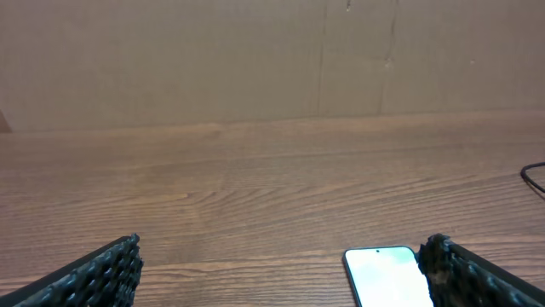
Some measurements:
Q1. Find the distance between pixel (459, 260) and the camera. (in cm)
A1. 7.8 cm

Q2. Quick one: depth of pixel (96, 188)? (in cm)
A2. 41.2 cm

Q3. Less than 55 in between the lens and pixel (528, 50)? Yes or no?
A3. yes

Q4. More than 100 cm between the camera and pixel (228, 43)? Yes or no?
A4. no

